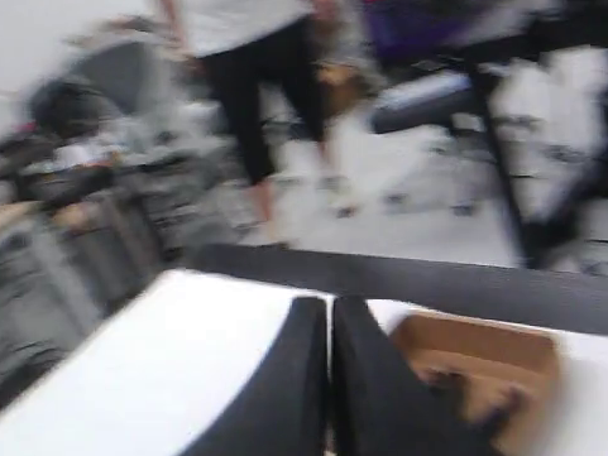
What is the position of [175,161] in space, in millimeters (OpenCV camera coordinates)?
(-560, -292, 2694)

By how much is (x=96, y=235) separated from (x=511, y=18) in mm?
1902

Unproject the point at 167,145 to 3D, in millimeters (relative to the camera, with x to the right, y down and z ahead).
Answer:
(-585, -353, 2655)

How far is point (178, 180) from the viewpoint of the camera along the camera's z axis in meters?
3.509

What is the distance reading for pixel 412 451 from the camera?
0.071 metres

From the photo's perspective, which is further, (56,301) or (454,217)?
(56,301)

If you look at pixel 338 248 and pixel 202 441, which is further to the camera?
pixel 338 248

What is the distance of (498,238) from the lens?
192.0 centimetres

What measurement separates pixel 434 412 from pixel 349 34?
12.895ft

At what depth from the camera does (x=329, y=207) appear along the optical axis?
264.5 cm

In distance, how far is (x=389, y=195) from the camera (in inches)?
98.10

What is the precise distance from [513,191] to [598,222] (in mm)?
359

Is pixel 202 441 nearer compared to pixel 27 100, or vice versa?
pixel 202 441

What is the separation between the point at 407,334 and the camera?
590mm

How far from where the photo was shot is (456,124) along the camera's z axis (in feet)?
7.717

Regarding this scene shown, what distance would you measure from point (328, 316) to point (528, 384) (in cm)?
44.2

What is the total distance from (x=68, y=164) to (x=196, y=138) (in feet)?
1.722

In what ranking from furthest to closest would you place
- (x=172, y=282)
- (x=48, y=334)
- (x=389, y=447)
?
(x=48, y=334) > (x=172, y=282) > (x=389, y=447)

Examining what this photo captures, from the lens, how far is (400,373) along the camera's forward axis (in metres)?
0.089

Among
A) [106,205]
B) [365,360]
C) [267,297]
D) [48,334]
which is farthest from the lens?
[48,334]

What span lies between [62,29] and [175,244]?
201.7 centimetres

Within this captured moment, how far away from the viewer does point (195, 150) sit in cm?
264.3

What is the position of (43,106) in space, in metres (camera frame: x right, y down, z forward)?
(-0.884, -0.414, 2.120)
